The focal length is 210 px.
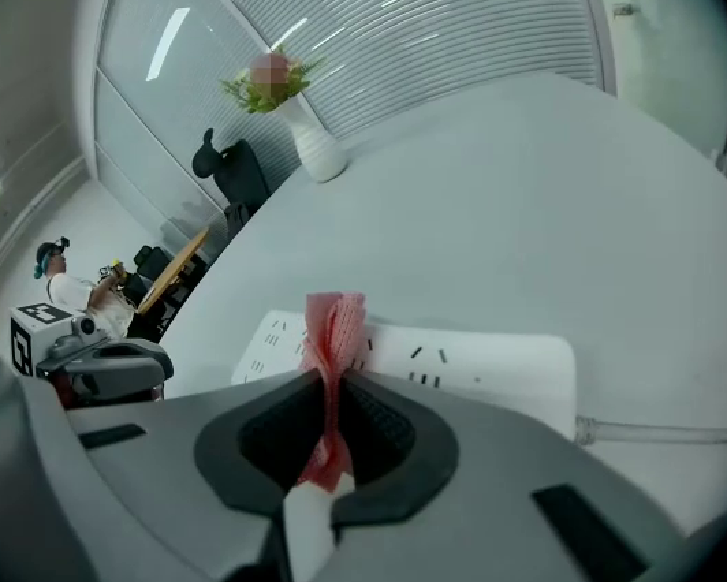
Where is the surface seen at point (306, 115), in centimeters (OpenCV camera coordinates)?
(-11.5, -38.8, 34.9)

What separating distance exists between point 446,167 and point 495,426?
310 mm

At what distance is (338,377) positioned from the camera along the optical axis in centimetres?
10.0

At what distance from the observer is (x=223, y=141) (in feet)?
2.713

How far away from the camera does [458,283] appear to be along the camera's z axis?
6.35 inches

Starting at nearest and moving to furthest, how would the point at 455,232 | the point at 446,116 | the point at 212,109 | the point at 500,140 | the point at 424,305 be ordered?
the point at 424,305
the point at 455,232
the point at 500,140
the point at 446,116
the point at 212,109

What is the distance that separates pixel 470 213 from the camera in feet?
0.636

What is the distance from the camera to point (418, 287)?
177 millimetres

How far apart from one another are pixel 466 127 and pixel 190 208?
214.6cm

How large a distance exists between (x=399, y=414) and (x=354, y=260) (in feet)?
0.609

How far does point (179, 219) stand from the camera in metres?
1.609

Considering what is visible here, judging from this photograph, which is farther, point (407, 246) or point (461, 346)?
point (407, 246)

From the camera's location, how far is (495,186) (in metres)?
0.197

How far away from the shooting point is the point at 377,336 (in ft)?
0.439

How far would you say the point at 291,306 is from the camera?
0.791 ft

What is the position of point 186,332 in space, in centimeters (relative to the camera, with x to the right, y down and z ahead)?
(-38.1, 10.2, 35.4)

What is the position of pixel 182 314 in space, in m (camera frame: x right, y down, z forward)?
(-0.477, 0.076, 0.428)

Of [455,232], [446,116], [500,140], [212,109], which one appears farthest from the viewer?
[212,109]

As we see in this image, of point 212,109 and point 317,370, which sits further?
point 212,109

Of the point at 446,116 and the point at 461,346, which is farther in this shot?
the point at 446,116

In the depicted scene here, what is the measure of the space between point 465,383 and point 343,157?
0.502 m

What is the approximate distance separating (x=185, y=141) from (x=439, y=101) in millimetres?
1493

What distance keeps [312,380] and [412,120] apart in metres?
0.668
